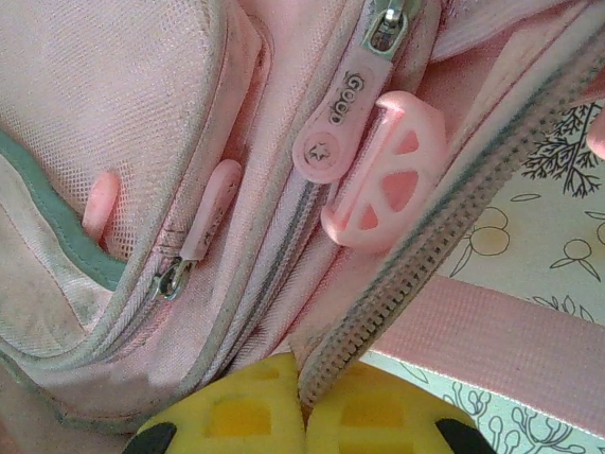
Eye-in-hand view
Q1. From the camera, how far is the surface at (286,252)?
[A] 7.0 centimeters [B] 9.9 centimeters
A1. [B]

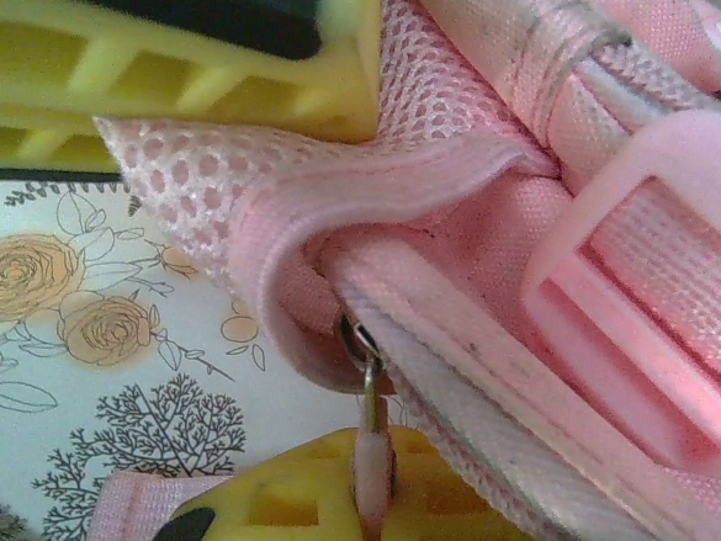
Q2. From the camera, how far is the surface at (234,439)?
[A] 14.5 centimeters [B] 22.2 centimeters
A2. [A]

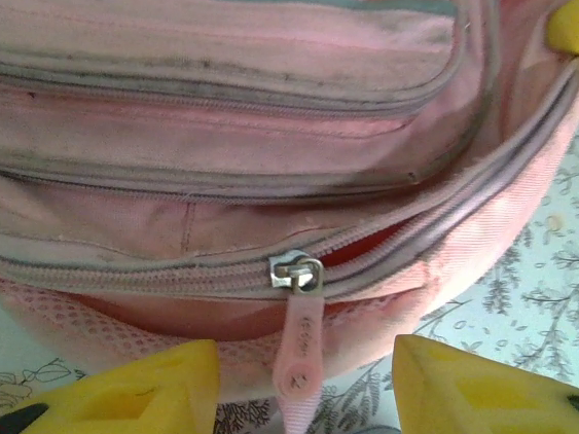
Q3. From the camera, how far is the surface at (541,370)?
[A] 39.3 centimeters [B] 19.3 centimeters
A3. [B]

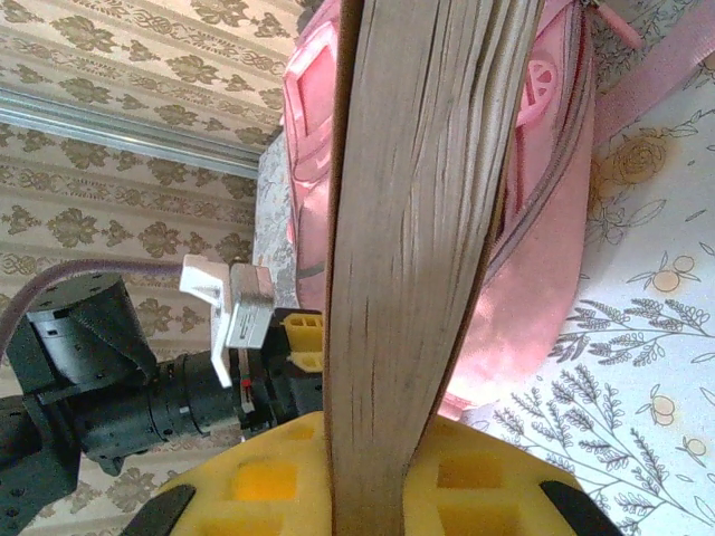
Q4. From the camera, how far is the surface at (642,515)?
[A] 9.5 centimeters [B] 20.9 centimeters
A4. [B]

